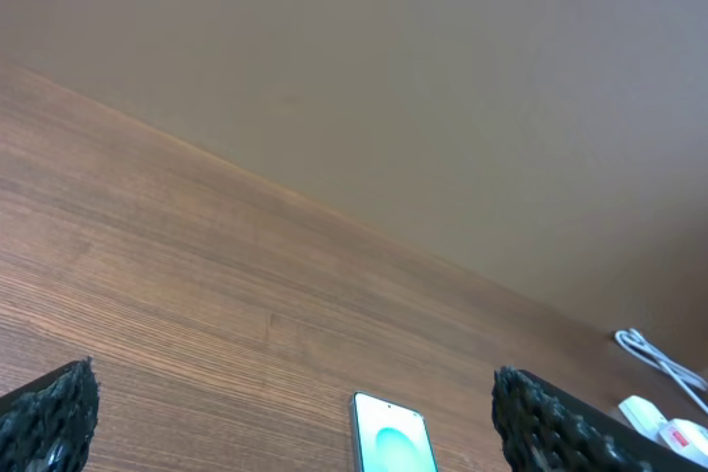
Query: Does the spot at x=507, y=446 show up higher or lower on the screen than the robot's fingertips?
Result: lower
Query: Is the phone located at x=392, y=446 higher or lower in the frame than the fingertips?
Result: lower
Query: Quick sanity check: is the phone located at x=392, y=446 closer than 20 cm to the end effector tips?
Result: no
